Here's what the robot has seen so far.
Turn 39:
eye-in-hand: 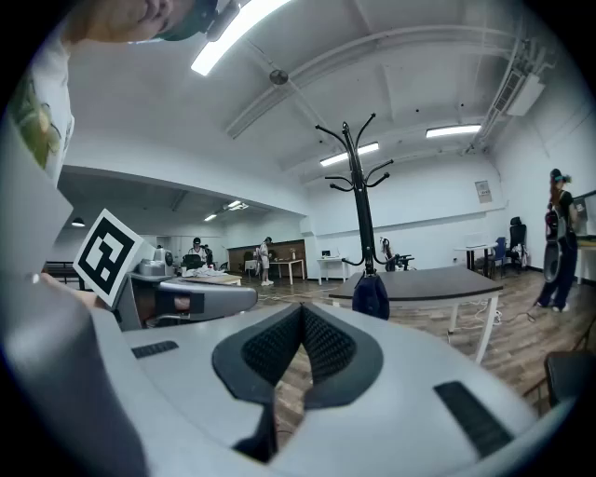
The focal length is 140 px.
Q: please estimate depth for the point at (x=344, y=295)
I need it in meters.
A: 0.94 m
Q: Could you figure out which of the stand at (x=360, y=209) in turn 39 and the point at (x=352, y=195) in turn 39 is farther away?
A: The point at (x=352, y=195) in turn 39
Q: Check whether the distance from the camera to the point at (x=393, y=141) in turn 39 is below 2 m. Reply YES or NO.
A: NO
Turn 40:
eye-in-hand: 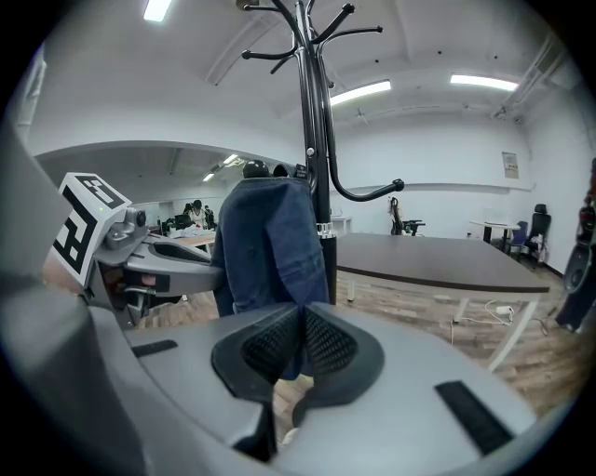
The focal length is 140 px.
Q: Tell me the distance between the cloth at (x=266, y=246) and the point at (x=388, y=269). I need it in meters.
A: 0.57 m
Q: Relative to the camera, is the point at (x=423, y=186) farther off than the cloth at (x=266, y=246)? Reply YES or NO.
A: YES
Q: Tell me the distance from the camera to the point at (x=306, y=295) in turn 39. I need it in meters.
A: 3.14 m
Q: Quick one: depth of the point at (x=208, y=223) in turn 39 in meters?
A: 5.69 m
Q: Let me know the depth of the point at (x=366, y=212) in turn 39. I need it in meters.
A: 0.54 m
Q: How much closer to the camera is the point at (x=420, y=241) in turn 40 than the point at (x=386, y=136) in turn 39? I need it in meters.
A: 1.51 m
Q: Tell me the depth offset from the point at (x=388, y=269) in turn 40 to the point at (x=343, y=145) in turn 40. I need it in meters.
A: 2.82 m
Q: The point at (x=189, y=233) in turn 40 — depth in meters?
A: 2.00 m
